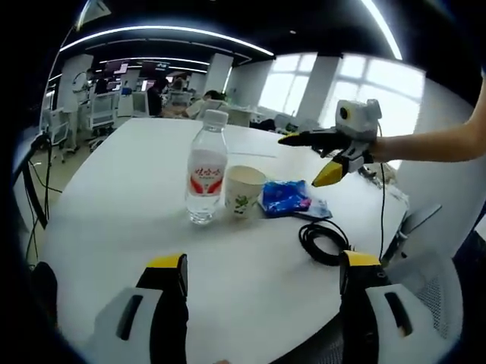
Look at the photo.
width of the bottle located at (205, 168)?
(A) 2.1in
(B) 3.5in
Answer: (A)
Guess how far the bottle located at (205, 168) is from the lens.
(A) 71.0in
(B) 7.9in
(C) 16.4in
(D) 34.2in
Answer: (B)
